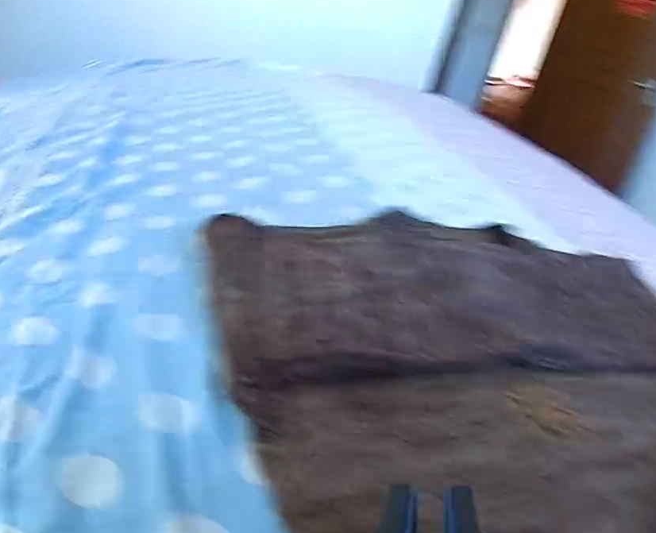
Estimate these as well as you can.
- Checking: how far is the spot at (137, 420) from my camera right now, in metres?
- Around 0.212 metres.
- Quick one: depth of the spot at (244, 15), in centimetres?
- 199.0 centimetres, roughly.
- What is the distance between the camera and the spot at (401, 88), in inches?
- Depth: 53.3 inches.
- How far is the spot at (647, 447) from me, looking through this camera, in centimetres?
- About 23.6 centimetres from the camera.
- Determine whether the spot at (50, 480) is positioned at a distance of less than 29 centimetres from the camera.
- Yes.
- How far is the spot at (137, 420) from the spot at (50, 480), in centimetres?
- Roughly 5.4 centimetres in a straight line.
